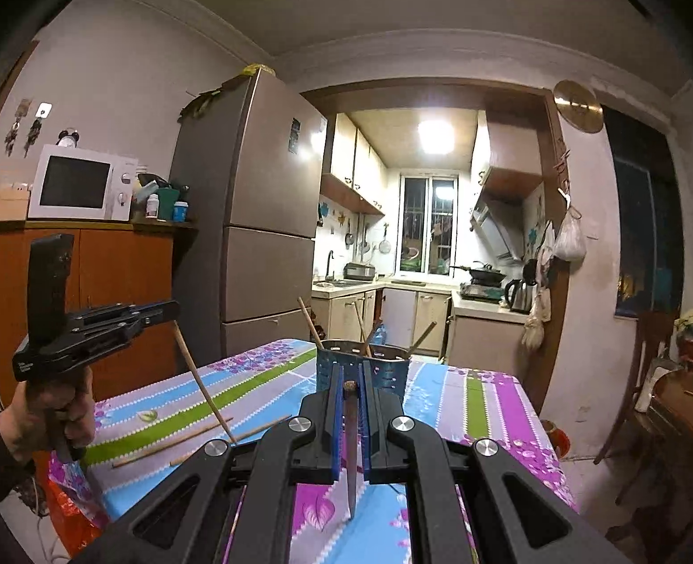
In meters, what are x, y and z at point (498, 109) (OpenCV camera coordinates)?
(0.957, -1.114, 1.300)

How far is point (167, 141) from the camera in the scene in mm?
1091

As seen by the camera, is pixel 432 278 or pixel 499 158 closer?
pixel 499 158

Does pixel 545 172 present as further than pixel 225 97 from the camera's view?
Yes

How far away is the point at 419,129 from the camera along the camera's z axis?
90.92 inches

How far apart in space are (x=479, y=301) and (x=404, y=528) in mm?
1974

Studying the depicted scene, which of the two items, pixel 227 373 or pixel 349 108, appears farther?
pixel 349 108

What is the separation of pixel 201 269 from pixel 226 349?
0.329m

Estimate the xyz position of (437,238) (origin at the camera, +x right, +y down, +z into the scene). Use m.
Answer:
(1.204, -0.584, 3.474)

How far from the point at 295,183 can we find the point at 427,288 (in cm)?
220.3

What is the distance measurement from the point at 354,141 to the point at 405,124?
0.520 meters

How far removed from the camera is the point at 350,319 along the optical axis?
86.33 inches

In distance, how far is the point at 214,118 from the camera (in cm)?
97.8

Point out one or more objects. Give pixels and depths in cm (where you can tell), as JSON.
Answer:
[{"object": "microwave", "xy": [78, 184]}, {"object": "tall fridge", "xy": [256, 235], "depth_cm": 101.5}, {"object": "orange cabinet", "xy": [109, 280]}]

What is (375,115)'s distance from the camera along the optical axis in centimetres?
214.2

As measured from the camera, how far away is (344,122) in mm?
2090

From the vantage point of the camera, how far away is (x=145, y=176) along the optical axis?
2.907 ft

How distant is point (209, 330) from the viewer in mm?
963
